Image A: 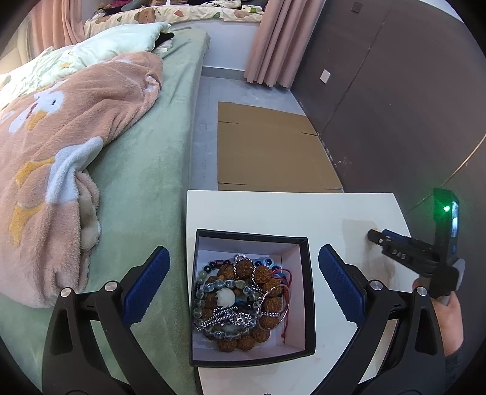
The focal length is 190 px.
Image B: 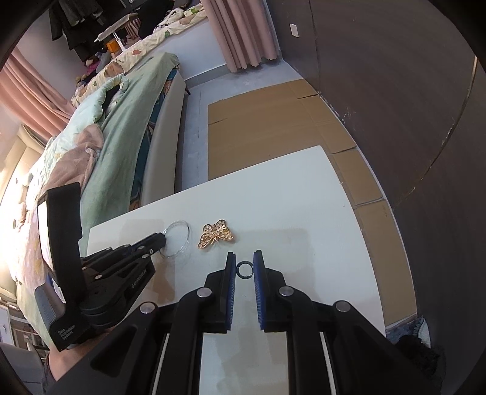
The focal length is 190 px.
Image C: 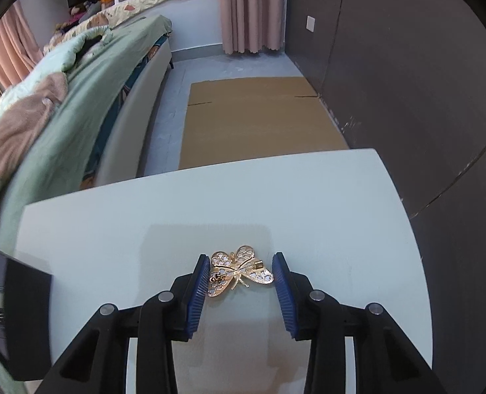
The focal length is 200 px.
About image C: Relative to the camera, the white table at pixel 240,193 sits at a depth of 15.4 centimeters.
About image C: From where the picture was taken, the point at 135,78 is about 62.2 centimeters away.
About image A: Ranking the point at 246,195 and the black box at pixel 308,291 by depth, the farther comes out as the point at 246,195.
